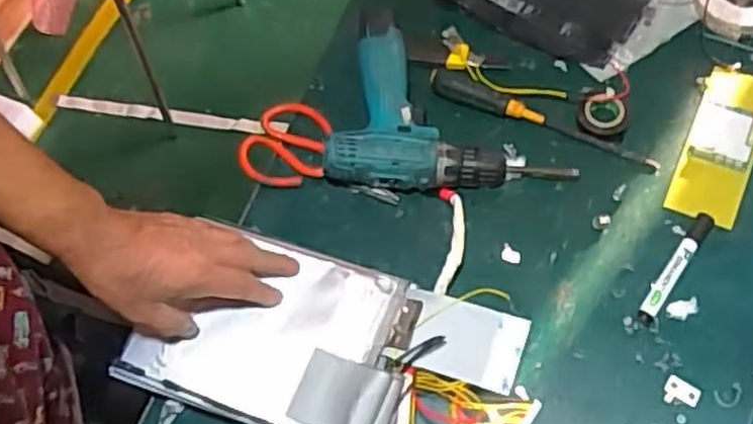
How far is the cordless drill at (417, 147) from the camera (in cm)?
79.2
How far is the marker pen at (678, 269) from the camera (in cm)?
73.5
